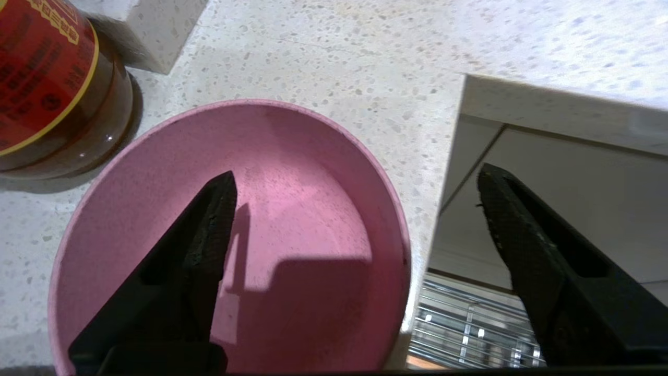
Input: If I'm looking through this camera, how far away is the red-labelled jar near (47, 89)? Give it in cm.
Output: 14.9
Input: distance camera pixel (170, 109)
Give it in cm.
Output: 21.0
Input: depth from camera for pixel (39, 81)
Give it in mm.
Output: 146
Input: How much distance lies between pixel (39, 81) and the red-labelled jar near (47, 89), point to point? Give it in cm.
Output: 0.4
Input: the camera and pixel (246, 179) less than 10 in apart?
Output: yes
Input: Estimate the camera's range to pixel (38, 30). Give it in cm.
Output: 14.2
